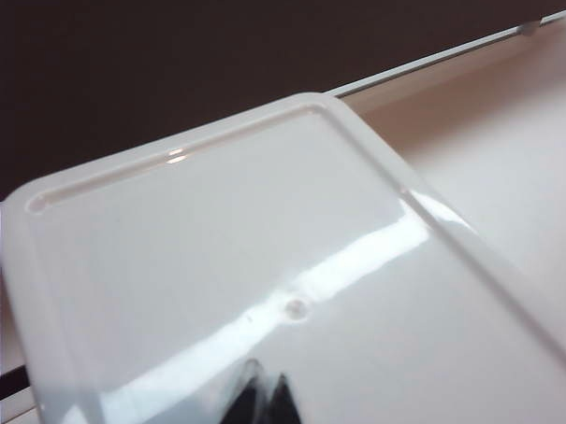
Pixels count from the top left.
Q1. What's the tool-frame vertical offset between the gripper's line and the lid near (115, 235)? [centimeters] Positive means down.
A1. -1.5

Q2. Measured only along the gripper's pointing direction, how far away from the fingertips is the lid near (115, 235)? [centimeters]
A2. 4.4

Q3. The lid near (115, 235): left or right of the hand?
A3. left

